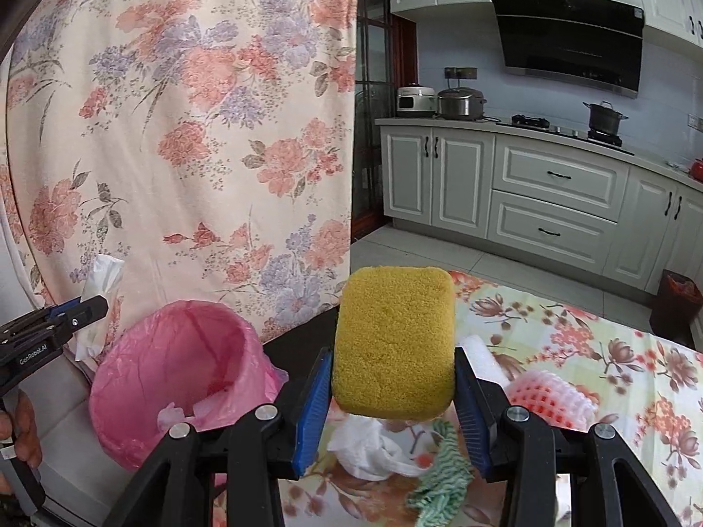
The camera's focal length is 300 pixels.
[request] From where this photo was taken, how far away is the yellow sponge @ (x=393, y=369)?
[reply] That's 10.7 centimeters.
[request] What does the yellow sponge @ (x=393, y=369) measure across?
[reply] Approximately 4.6 centimeters.
